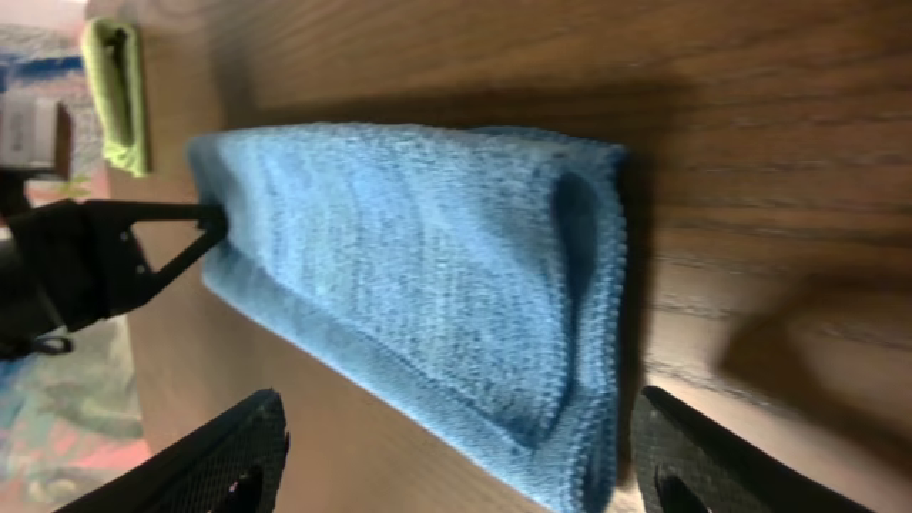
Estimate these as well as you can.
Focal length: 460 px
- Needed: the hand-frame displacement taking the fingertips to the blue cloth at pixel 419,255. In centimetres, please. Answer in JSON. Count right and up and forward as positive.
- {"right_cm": -1.1, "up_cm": 0.5, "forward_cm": 7.1}
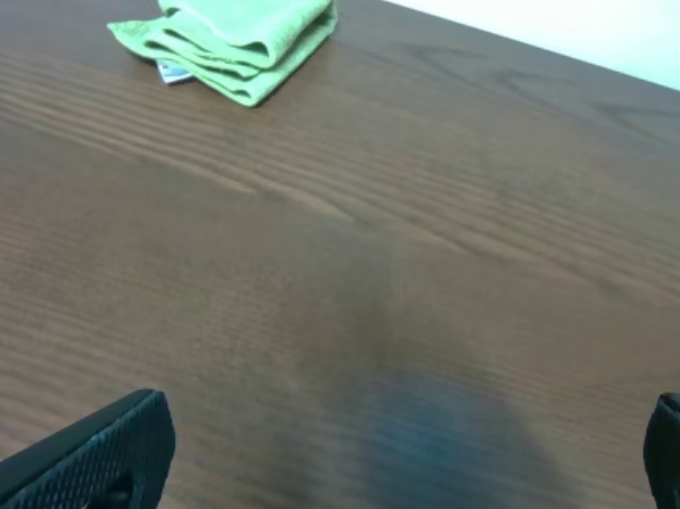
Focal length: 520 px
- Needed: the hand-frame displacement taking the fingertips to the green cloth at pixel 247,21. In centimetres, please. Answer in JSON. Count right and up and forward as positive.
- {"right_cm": -11.9, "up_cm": 4.8, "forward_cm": 35.0}
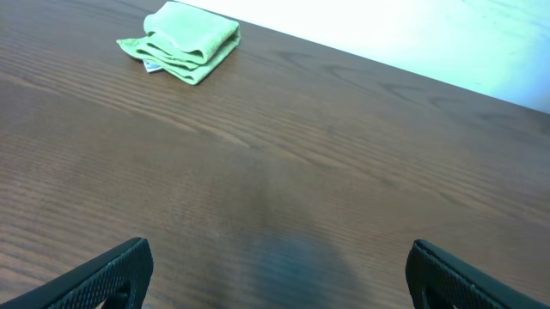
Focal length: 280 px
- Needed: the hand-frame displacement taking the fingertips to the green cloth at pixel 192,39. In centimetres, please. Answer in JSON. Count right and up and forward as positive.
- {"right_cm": -11.9, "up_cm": 4.8, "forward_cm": 35.0}
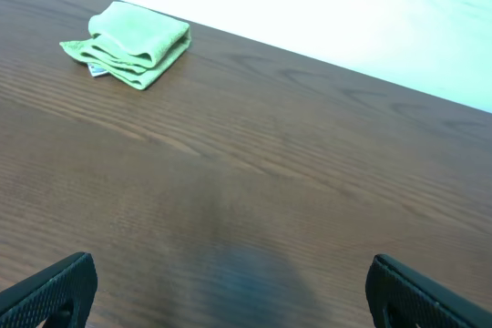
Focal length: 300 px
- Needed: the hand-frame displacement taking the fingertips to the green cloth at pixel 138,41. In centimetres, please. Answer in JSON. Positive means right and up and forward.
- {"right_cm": -11.9, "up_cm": 4.8, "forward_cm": 35.0}
